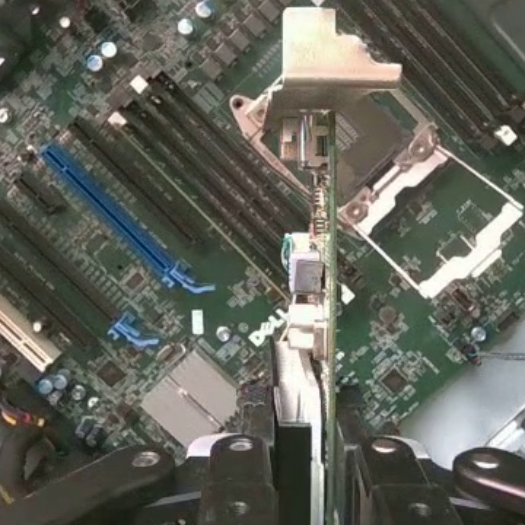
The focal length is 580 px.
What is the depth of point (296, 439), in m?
0.129
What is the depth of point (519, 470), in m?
0.100
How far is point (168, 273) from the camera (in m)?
0.300
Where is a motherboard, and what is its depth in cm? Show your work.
Pixel: (91, 235)
Edges: (55, 7), (424, 401)
Size in pixels = √((424 − 55)² + (401 − 7)²) = 540 px
Physical size ≈ 29.0 cm
Depth = focal length × physical size / size in pixels = 580 × 29.0 / 540 = 31.1 cm
